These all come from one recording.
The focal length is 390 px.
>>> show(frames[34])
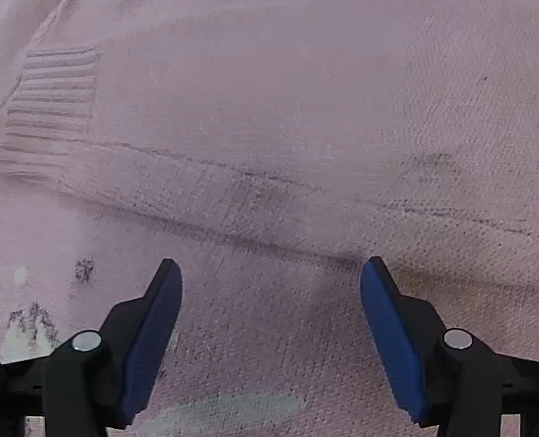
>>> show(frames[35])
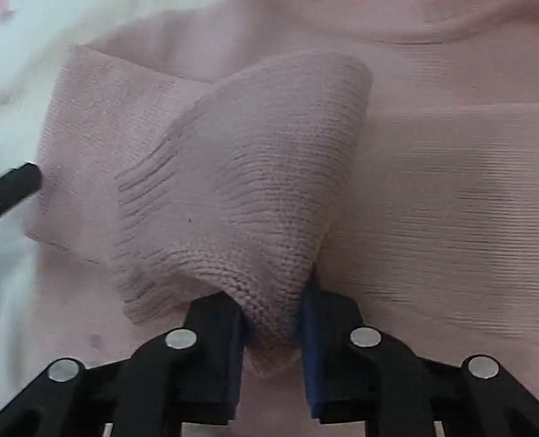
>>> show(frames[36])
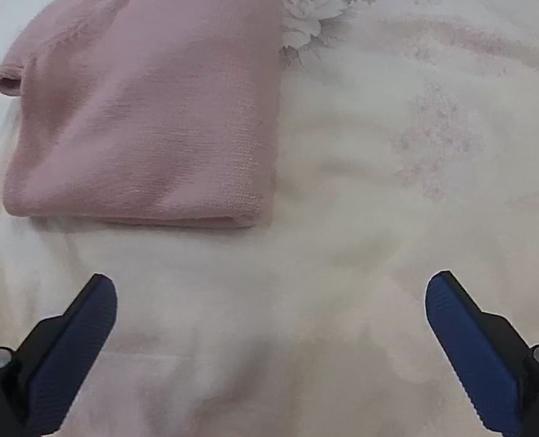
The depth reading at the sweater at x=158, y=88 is 0.229m.
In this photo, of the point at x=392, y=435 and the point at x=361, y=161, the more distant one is the point at x=361, y=161.
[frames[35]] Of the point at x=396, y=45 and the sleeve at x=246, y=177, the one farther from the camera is the point at x=396, y=45.
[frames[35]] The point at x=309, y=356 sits 0.080m from the camera.
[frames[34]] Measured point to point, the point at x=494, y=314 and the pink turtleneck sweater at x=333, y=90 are 0.106m apart.
